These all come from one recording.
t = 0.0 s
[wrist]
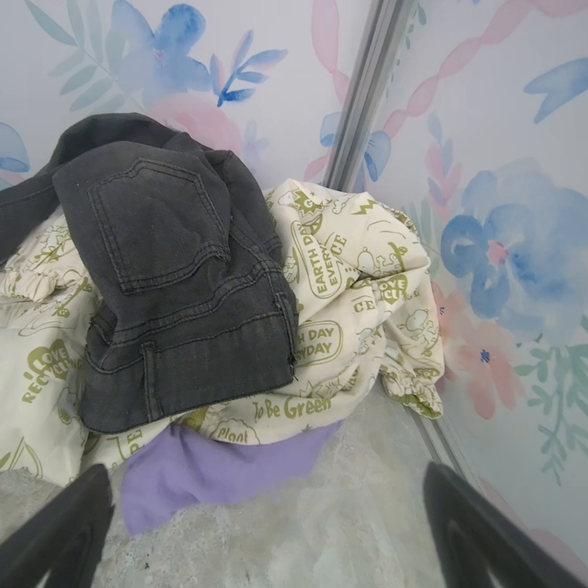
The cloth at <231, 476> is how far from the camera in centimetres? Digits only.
26.6
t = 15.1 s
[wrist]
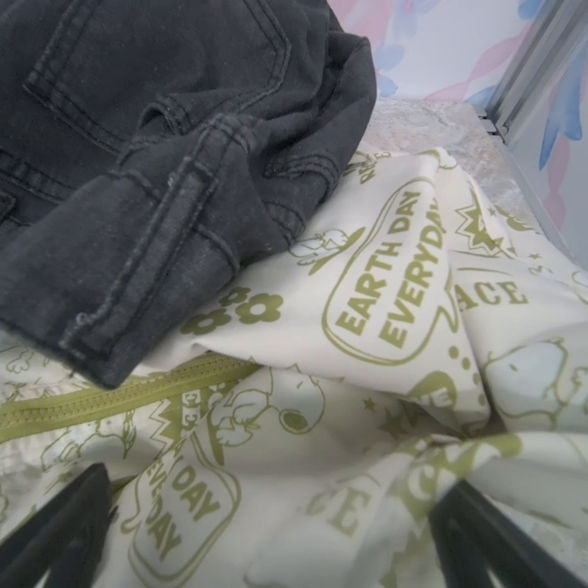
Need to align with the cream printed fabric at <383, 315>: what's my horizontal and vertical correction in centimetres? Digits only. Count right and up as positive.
[3.8, 3.3]
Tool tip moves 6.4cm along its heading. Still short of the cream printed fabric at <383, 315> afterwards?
No
